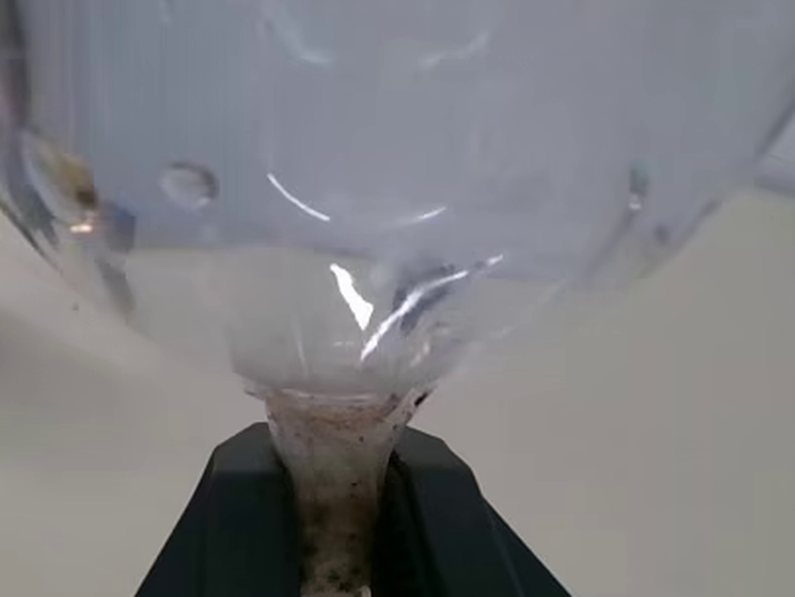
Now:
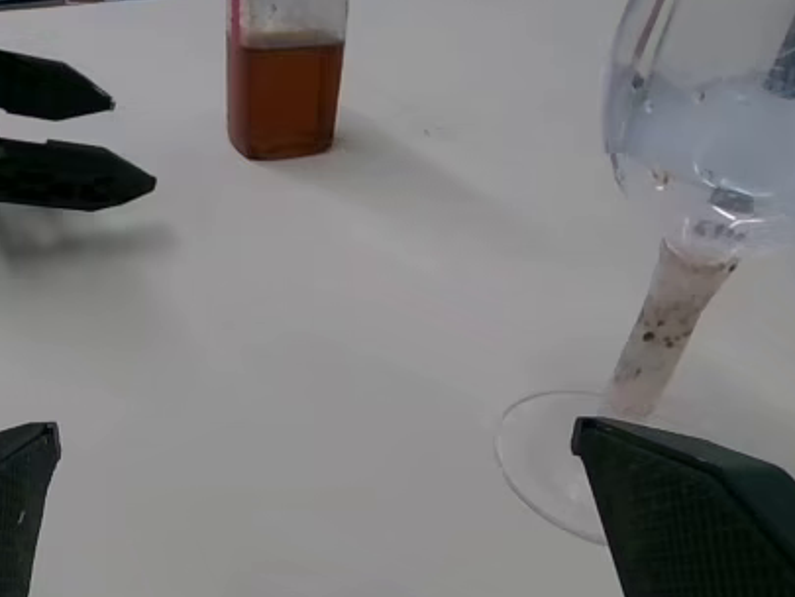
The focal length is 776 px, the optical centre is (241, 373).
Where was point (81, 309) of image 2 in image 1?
out of view
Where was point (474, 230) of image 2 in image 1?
[135, 446]
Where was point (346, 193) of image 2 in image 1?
out of view
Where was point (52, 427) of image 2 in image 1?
on the gripper
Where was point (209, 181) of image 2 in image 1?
out of view
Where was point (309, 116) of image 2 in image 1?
out of view
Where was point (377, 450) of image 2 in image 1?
out of view
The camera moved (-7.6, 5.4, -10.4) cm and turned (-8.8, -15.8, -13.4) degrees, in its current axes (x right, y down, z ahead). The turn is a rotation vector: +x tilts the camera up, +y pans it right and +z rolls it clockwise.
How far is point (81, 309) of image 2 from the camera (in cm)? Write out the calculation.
Same point in image 1: out of view, so can't triangulate
Estimated depth ≈ 32.2 cm
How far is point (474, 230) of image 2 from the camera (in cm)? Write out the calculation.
Same point in image 1: (135, 446)
Lens distortion: small
With the camera's turn undone = (135, 446) rotated by (8.8, 15.8, 13.4) degrees = (349, 325)
Disparity in x = 349 - 474 = -125 px
Pixels from centre = 349 - 241 = 108 px
Depth = (focal length * move right - pixels from centre * move ahead) / disparity = (776 * (-7.6) - 108 * (-10.4)) / (-125) = (-5897.6 - (-1123.2)) / (-125) = -4774.4 / (-125) = 38.2 cm
